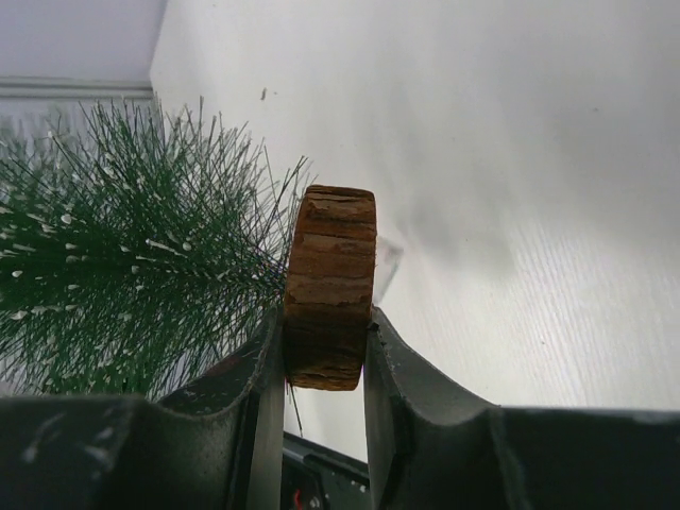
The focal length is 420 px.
How long is the wooden disc in reality? A rough figure will do. Tell me briefly.
=> Around 7 cm, longest side.
Check whether the width of the wooden disc is under 1 cm. True or false?
=> false
i need the depth for the wooden disc
A rough figure will do. Tell me briefly.
=> 13 cm, roughly.
